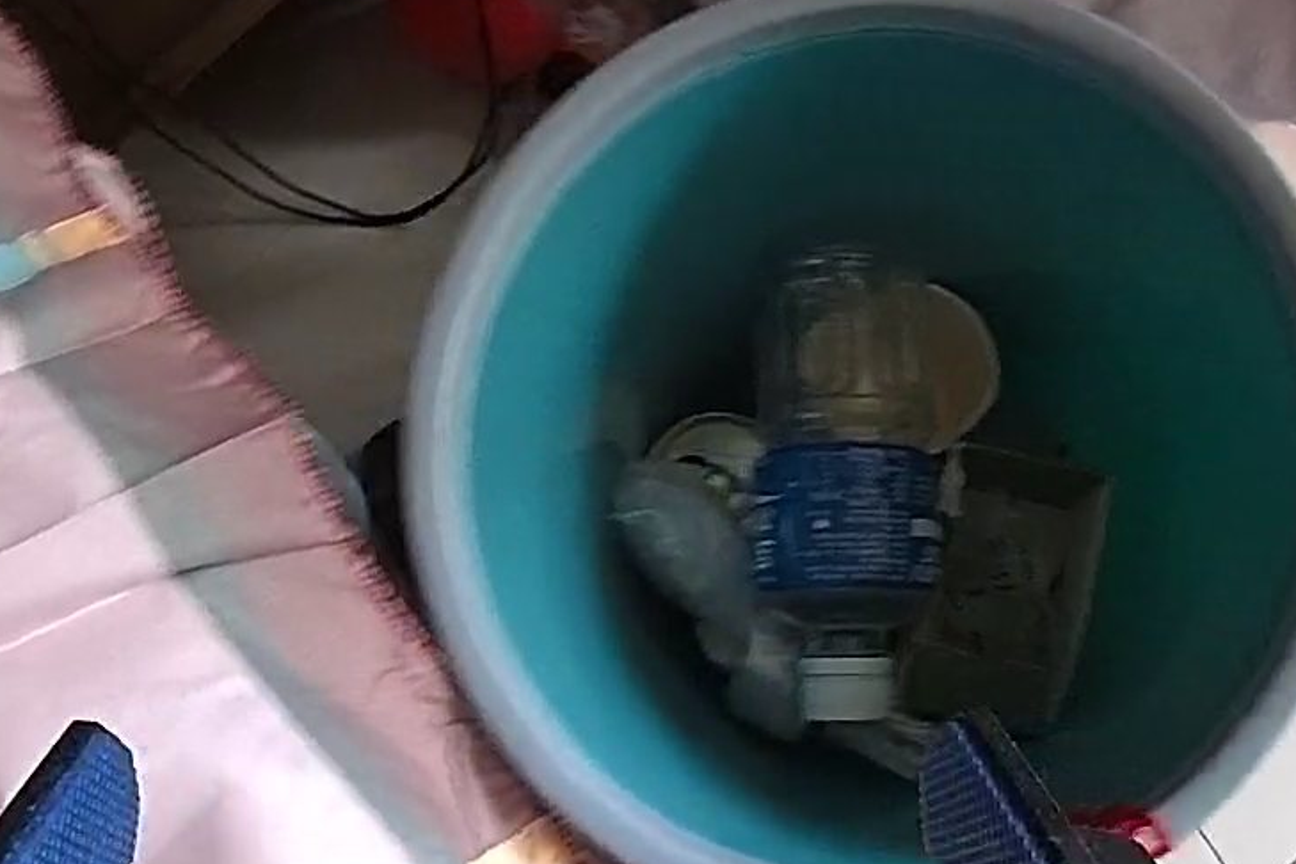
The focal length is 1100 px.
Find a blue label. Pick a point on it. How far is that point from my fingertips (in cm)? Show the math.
Where the fingertips would meet: at (540, 741), depth: about 12.9 cm
Blue label: at (847, 518), depth: about 33.6 cm
Forward = object depth - fingertip depth = 33.6 - 12.9 = 20.7 cm
Right of the fingertips: about 9.9 cm
Down from the fingertips: about -1.2 cm
Total distance = sqrt(forward^2 + right^2 + down^2) = sqrt(20.7^2 + 9.9^2 + (-1.2)^2) = 23.0 cm
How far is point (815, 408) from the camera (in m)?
0.357
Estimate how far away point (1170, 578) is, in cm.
30.0
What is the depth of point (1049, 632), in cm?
35.3
